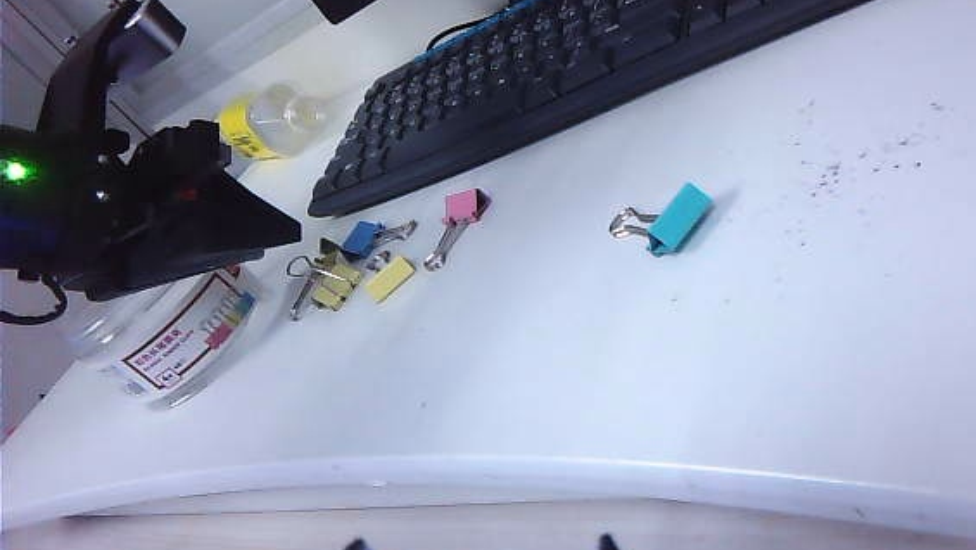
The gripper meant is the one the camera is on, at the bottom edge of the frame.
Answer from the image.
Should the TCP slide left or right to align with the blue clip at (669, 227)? Pretty sure it's right.
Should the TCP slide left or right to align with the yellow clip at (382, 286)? Pretty sure it's left.
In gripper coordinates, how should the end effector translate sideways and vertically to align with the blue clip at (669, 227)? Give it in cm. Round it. You'd move 4 cm right and 6 cm down.
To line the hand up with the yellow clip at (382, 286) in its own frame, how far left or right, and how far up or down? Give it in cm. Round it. Go 9 cm left and 15 cm down.
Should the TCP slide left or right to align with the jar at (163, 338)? Pretty sure it's left.
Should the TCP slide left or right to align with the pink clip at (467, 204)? Pretty sure it's left.
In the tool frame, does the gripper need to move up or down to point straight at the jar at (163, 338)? To aim directly at the jar at (163, 338), the end effector must shift, in its own frame, down.
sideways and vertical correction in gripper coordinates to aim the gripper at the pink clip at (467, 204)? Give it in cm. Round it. The gripper should go 5 cm left and 12 cm down.
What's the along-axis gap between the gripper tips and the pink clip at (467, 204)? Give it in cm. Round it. About 29 cm along the axis.
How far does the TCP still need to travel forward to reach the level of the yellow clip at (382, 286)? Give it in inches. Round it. Roughly 11 in ahead of the tips.
